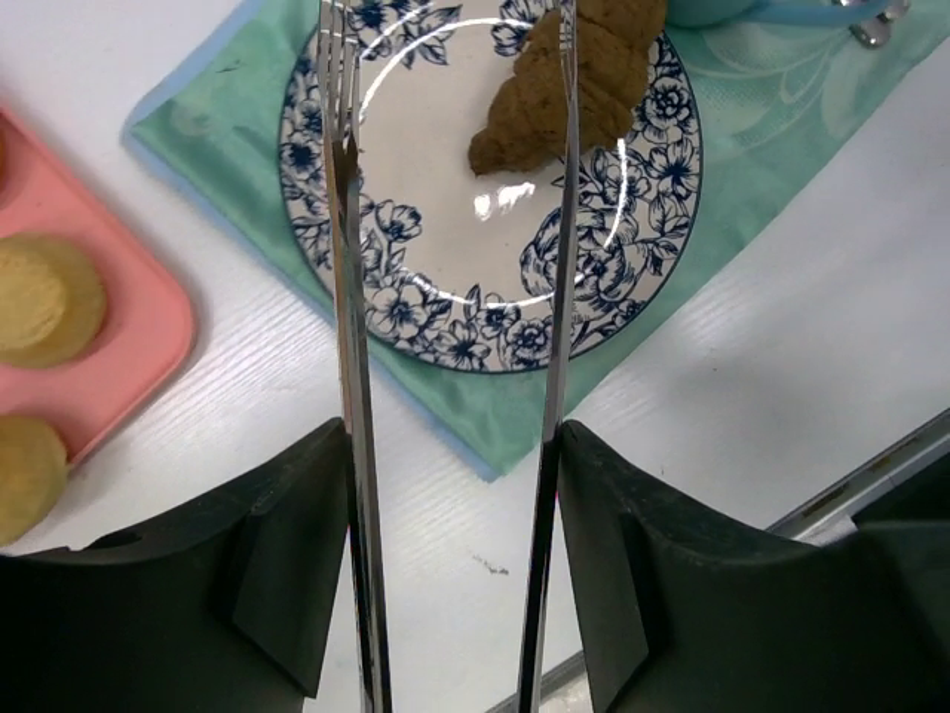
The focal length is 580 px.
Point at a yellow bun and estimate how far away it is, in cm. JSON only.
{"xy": [51, 285], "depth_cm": 26.8}
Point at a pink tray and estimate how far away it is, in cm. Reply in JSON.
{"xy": [83, 397], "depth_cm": 30.8}
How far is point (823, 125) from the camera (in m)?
0.32
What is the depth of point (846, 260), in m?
0.33
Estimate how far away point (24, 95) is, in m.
0.29
